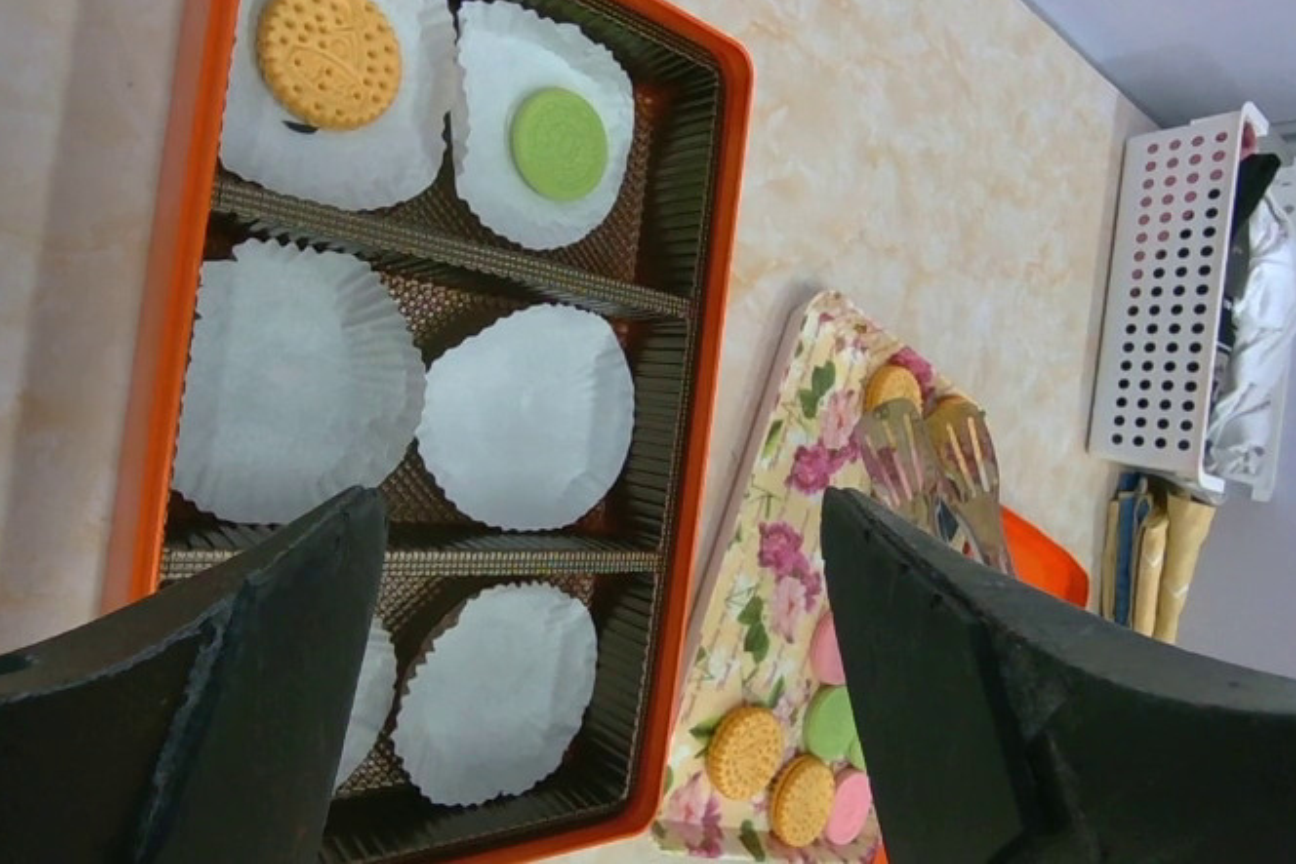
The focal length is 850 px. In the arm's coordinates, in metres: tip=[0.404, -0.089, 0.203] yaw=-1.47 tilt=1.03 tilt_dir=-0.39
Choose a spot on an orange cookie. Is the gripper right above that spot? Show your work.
Orange cookie: pixel (328, 53)
Going straight down, the gripper lands at: (282, 445)
Error right in the image ≈ 0.010 m
Error up in the image ≈ 0.133 m
Image right, in the arm's axes = (cos(yaw), sin(yaw)) = (cos(-1.47), sin(-1.47)) = (0.101, -0.995)
Image up, in the arm's axes = (-sin(yaw), cos(yaw)) = (0.995, 0.101)
Move = error right × image right + error up × image up = 0.010 × (0.101, -0.995) + 0.133 × (0.995, 0.101) = (0.133, 0.003) m
Target = tip + move = (0.404, -0.089) + (0.133, 0.003) = (0.537, -0.086) m
Length of the move = √(0.133² + 0.003²) = 0.133 m
Lined up (within 0.02 m)? 0.133 ≥ 0.02, so no
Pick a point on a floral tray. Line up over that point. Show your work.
Floral tray: pixel (760, 586)
Going straight down, the gripper lands at: (282, 445)
Error right in the image ≈ 0.250 m
Error up in the image ≈ -0.086 m
Image right, in the arm's axes = (cos(yaw), sin(yaw)) = (cos(-1.47), sin(-1.47)) = (0.101, -0.995)
Image up, in the arm's axes = (-sin(yaw), cos(yaw)) = (0.995, 0.101)
Move = error right × image right + error up × image up = 0.250 × (0.101, -0.995) + (-0.086) × (0.995, 0.101) = (-0.060, -0.257) m
Target = tip + move = (0.404, -0.089) + (-0.060, -0.257) = (0.344, -0.346) m
Length of the move = √((-0.060)² + (-0.257)²) = 0.264 m
Lined up before the move (within 0.02 m)? 0.264 ≥ 0.02, so no
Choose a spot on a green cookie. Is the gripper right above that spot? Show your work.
Green cookie: pixel (559, 137)
Going straight down, the gripper lands at: (282, 445)
Error right in the image ≈ 0.107 m
Error up in the image ≈ 0.122 m
Image right, in the arm's axes = (cos(yaw), sin(yaw)) = (cos(-1.47), sin(-1.47)) = (0.101, -0.995)
Image up, in the arm's axes = (-sin(yaw), cos(yaw)) = (0.995, 0.101)
Move = error right × image right + error up × image up = 0.107 × (0.101, -0.995) + 0.122 × (0.995, 0.101) = (0.132, -0.094) m
Target = tip + move = (0.404, -0.089) + (0.132, -0.094) = (0.536, -0.183) m
Length of the move = √(0.132² + (-0.094)²) = 0.162 m
Lined up (within 0.02 m)? 0.162 ≥ 0.02, so no
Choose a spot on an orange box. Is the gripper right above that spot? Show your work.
Orange box: pixel (662, 36)
Going straight down, the gripper lands at: (282, 445)
Error right in the image ≈ 0.132 m
Error up in the image ≈ 0.158 m
Image right, in the arm's axes = (cos(yaw), sin(yaw)) = (cos(-1.47), sin(-1.47)) = (0.101, -0.995)
Image up, in the arm's axes = (-sin(yaw), cos(yaw)) = (0.995, 0.101)
Move = error right × image right + error up × image up = 0.132 × (0.101, -0.995) + 0.158 × (0.995, 0.101) = (0.171, -0.115) m
Target = tip + move = (0.404, -0.089) + (0.171, -0.115) = (0.575, -0.204) m
Length of the move = √(0.171² + (-0.115)²) = 0.206 m
Lined up (within 0.02 m)? 0.206 ≥ 0.02, so no
